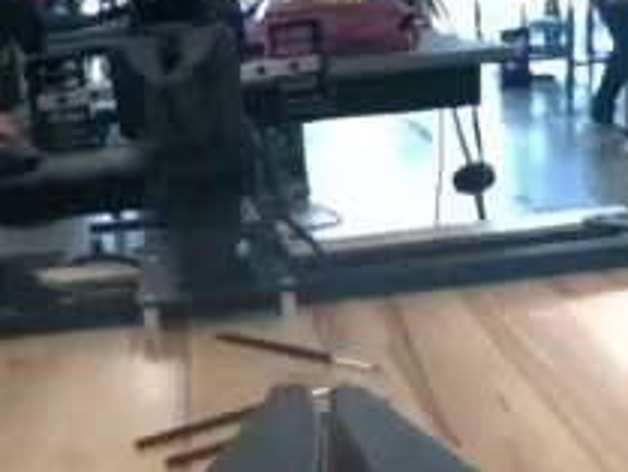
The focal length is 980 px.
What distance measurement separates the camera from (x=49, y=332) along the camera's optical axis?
74.7cm

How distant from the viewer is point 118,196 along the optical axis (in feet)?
3.523

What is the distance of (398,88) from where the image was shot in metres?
1.117

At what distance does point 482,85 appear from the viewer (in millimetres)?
1134

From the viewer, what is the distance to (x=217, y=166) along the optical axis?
738mm

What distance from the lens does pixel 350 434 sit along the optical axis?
9.1 cm

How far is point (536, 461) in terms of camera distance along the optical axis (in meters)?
0.511

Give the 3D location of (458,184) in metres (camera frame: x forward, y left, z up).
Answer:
(1.449, -0.205, 0.073)

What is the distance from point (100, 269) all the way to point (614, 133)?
12.599ft

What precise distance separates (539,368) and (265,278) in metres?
0.230

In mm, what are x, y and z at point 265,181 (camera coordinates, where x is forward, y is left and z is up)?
(769, 40, 42)

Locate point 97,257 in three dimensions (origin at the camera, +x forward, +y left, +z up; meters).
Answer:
(0.876, 0.198, -0.020)

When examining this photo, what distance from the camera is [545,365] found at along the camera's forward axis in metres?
0.622

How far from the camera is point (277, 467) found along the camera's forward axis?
0.082 meters
